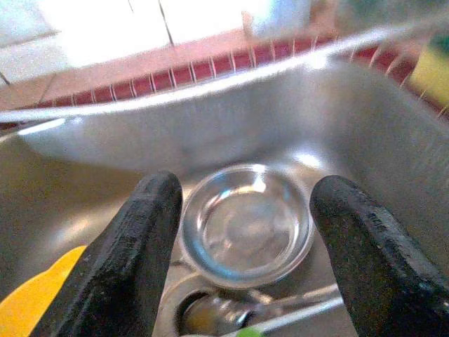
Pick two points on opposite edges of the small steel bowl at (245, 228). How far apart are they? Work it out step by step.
Actual size ≈ 13.3 cm
Edges: (232, 165), (258, 285)
Size in pixels = √((258 - 232)² + (285 - 165)²) = 123 px
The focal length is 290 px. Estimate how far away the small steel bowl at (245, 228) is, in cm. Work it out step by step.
Depth = focal length · actual size / size in pixels = 290 · 13.3 / 123 = 31.4 cm
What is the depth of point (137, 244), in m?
0.063
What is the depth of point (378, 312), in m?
0.065
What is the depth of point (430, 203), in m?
0.196
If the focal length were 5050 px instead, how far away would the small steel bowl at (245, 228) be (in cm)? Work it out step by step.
Depth = focal length · actual size / size in pixels = 5050 · 13.3 / 123 = 546.1 cm
